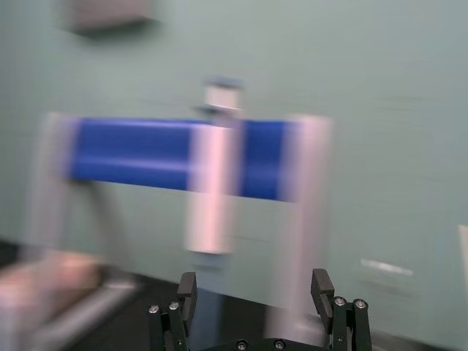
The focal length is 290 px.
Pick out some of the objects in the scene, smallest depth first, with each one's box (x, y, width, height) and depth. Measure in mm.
- grey metal frame: [265, 115, 68, 229], 225 mm
- grey metal frame: [15, 114, 122, 237], 318 mm
- grey wall box: [70, 0, 81, 33], 709 mm

